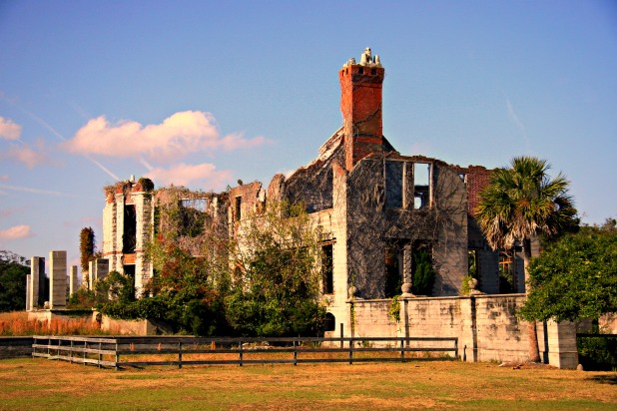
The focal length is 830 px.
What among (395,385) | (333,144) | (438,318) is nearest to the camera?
(395,385)

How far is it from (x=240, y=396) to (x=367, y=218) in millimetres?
21438

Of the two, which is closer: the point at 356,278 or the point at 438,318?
the point at 438,318

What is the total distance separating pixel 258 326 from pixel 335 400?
837 inches

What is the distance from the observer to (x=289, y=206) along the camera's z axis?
41406mm

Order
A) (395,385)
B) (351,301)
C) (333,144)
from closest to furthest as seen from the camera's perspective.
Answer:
(395,385), (351,301), (333,144)

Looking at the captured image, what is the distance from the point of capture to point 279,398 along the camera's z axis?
56.6 feet

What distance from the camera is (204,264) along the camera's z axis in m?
42.9

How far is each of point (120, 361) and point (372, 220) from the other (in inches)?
654

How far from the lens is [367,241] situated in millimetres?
38281

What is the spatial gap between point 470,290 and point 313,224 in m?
12.6

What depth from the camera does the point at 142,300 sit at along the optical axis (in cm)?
3972

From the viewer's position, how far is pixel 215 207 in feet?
163

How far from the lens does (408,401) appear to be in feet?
55.5

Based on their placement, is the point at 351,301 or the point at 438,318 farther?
the point at 351,301

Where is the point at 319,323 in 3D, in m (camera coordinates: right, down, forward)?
(0.53, 5.44, 37.91)

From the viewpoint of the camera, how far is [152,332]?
39531 mm

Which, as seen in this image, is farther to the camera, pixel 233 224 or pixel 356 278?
pixel 233 224

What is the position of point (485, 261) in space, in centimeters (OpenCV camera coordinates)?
(901, 287, 4197)

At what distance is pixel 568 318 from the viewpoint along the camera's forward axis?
20609mm

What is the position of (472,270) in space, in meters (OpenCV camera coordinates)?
(9.00, 3.58, 45.19)

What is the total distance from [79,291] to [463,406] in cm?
4075

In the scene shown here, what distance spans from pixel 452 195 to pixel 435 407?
25142 mm
